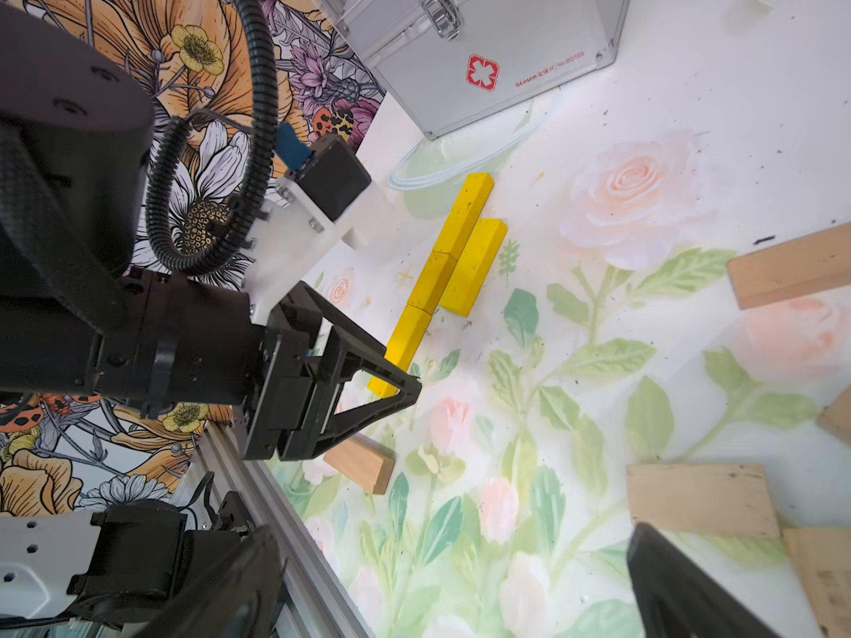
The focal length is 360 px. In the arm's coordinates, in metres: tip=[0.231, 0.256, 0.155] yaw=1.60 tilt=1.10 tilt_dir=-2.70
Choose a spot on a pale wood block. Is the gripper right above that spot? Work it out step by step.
Pale wood block: pixel (842, 577)
Where the gripper would land: (622, 539)
Offset right in the image ≈ 0.085 m
Offset up in the image ≈ -0.010 m
Image right, in the arm's axes = (cos(yaw), sin(yaw)) = (cos(1.60), sin(1.60)) = (-0.029, 1.000)
Image up, in the arm's axes = (-sin(yaw), cos(yaw)) = (-1.000, -0.029)
Move = offset right * image right + offset up * image up = 0.085 * (-0.029, 1.000) + (-0.010) * (-1.000, -0.029) = (0.008, 0.085) m
Goal = tip + move = (0.231, 0.256) + (0.008, 0.085) = (0.239, 0.341) m
Length of the move = sqrt(0.008^2 + 0.085^2) = 0.085 m
Lined up (within 0.02 m)? 0.085 >= 0.02, so no
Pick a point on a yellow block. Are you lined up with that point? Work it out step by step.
Yellow block: pixel (491, 229)
Where the gripper would land: (622, 539)
Offset right in the image ≈ -0.064 m
Offset up in the image ≈ 0.239 m
Image right, in the arm's axes = (cos(yaw), sin(yaw)) = (cos(1.60), sin(1.60)) = (-0.029, 1.000)
Image up, in the arm's axes = (-sin(yaw), cos(yaw)) = (-1.000, -0.029)
Move = offset right * image right + offset up * image up = -0.064 * (-0.029, 1.000) + 0.239 * (-1.000, -0.029) = (-0.237, -0.071) m
Goal = tip + move = (0.231, 0.256) + (-0.237, -0.071) = (-0.006, 0.185) m
Length of the move = sqrt((-0.237)^2 + (-0.071)^2) = 0.247 m
Lined up (within 0.02 m)? 0.247 >= 0.02, so no
